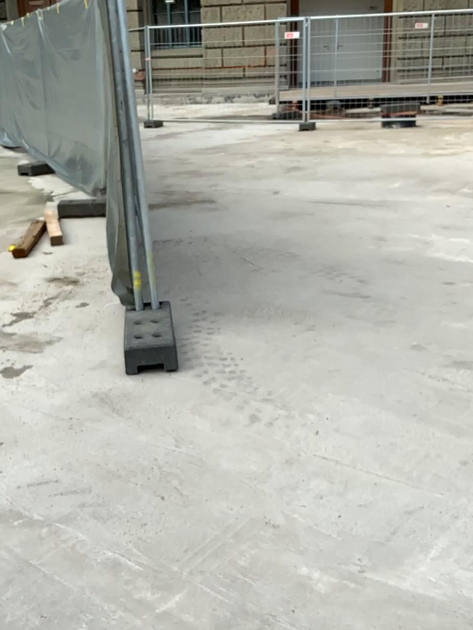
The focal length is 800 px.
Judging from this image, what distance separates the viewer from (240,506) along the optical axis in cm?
263

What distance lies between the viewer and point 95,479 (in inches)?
110

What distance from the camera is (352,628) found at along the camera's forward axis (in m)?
2.07

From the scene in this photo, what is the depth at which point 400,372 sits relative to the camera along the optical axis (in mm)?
3665

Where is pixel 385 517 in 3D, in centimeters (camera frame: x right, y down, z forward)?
(47, 65, 256)

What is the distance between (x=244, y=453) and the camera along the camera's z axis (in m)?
2.97

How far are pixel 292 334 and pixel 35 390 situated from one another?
4.46 feet

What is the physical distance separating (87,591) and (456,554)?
1078 mm

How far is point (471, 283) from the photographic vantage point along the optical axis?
4.93 metres

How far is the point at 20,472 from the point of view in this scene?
282cm

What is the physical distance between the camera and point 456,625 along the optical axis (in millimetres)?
2089

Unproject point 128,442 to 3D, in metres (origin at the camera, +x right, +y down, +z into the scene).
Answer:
(-0.42, 0.49, 3.05)

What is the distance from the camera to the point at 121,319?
4.09 metres

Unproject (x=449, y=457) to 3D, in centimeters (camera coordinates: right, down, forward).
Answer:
(77, 52, 292)
